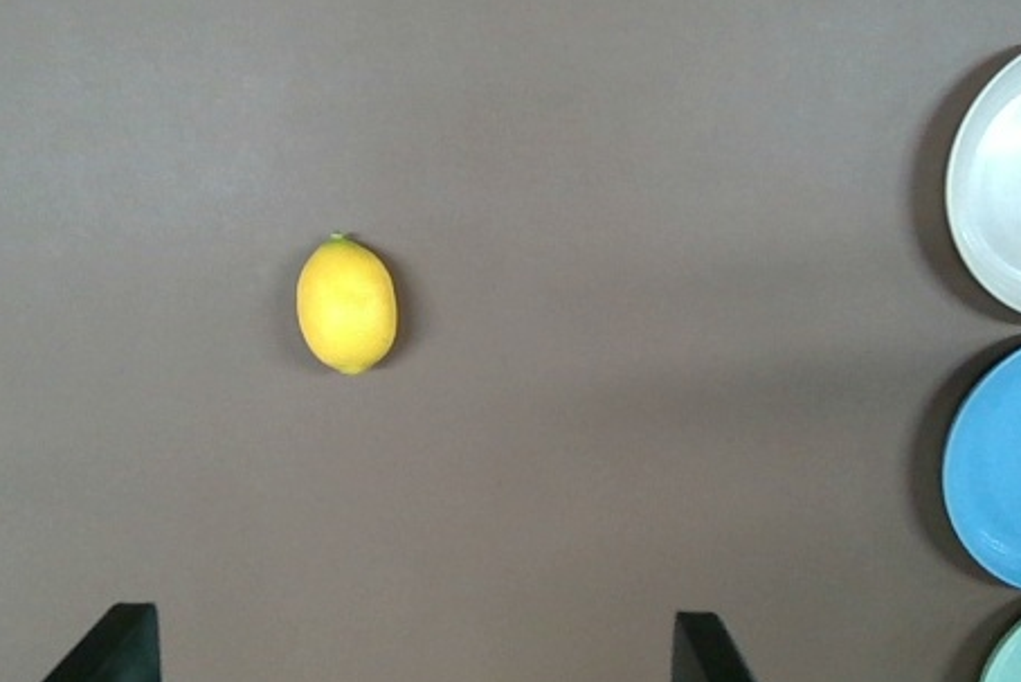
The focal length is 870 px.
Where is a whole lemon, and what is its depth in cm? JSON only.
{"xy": [342, 291], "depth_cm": 52.8}
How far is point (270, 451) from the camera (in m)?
0.59
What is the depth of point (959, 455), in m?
0.60
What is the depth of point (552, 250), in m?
0.58
